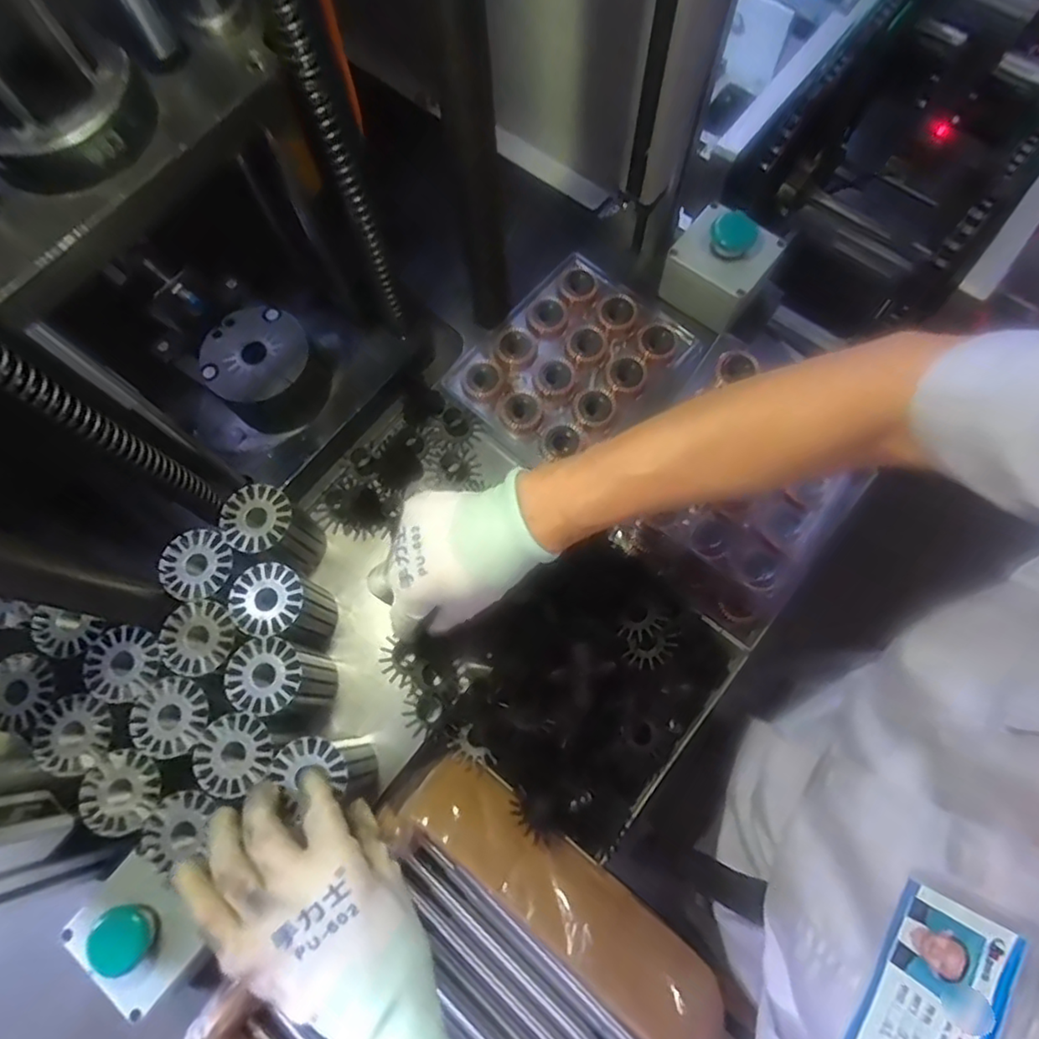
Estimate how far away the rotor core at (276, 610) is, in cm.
47.5
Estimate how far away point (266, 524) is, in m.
0.469
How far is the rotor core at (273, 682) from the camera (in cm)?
45.7
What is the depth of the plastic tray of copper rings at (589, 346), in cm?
56.2
